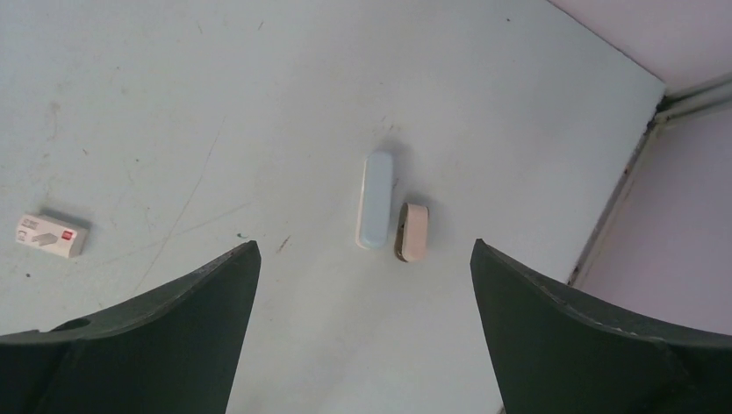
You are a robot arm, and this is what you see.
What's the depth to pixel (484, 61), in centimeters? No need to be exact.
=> Its depth is about 46 cm.
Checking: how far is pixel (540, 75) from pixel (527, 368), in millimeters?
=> Around 465 mm.
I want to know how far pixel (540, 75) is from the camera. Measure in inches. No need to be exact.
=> That's 19 in.
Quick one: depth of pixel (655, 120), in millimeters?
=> Roughly 504 mm.
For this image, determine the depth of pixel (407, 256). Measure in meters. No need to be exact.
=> I'd say 0.40 m.
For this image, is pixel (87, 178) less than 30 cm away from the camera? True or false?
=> False.
